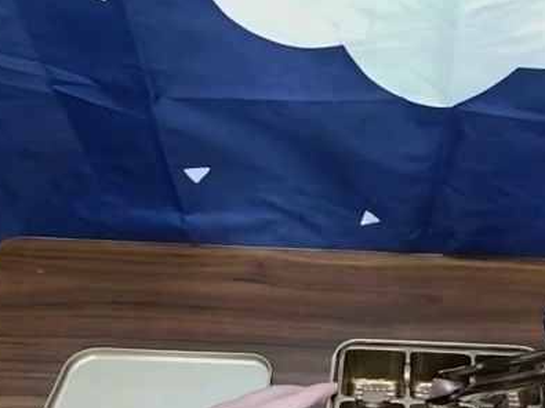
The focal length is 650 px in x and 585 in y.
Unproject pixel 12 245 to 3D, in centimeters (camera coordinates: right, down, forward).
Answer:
(-27.2, 5.3, 76.0)

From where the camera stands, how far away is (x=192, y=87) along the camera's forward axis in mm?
582

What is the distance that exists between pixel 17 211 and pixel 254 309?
10.96 inches

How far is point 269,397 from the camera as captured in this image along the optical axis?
1.587 feet

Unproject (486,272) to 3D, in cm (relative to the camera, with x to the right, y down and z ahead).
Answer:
(23.4, 8.1, 68.3)

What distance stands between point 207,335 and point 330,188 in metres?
0.201

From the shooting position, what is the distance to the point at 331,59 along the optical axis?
1.782ft

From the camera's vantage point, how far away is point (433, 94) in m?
0.542

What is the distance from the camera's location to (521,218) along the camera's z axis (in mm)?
633

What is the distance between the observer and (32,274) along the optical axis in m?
0.728

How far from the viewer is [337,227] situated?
701mm

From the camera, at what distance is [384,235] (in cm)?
69.3

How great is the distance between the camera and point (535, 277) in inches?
26.66

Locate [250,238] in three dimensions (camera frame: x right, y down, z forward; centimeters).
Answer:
(-2.2, 4.2, 73.0)
